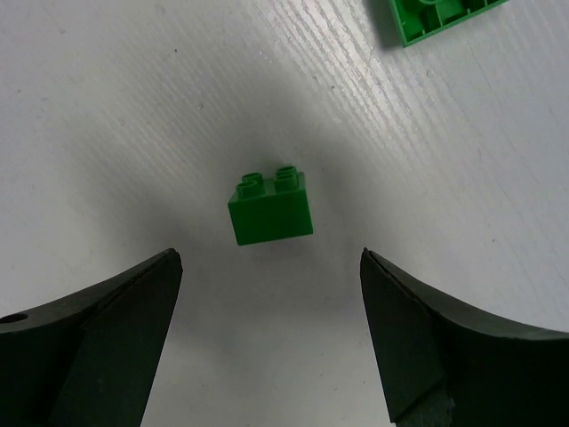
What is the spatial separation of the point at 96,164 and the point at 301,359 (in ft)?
0.500

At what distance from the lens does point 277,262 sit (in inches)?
7.14

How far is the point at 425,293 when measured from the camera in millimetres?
97

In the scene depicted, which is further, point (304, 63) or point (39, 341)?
point (304, 63)

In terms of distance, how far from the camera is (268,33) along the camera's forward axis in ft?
0.475

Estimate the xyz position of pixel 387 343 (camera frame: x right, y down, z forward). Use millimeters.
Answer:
(32, 40, 110)

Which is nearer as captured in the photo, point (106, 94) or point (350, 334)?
point (106, 94)

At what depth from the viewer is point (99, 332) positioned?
0.084 meters

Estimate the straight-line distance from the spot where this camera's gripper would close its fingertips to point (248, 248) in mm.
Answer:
32

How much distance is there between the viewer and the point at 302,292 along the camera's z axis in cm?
18.7

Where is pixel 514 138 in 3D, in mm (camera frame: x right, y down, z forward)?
(104, -36, 156)

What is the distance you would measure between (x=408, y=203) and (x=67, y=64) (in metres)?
0.168

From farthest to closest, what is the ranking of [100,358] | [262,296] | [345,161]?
[262,296] → [345,161] → [100,358]

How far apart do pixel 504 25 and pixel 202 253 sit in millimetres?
169

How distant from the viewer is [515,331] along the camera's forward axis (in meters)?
0.066

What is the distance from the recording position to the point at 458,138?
0.157 meters

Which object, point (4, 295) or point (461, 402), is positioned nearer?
point (461, 402)

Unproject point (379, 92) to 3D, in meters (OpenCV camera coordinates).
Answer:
(0.041, -0.055, 0.151)

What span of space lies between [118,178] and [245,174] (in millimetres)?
63

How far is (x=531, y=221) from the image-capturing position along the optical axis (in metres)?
0.169

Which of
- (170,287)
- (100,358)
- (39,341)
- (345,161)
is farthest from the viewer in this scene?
(345,161)

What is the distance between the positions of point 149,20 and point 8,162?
0.099m

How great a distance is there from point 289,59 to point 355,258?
0.100m

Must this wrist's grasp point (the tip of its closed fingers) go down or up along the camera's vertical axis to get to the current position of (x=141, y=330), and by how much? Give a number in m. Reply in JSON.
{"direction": "down", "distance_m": 0.019}

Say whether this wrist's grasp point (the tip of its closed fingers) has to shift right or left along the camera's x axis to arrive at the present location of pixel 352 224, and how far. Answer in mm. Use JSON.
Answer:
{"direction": "right", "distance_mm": 40}

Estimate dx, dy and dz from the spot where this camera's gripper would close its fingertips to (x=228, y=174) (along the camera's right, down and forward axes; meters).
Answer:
(-0.020, -0.037, 0.017)

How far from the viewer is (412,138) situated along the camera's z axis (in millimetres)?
157
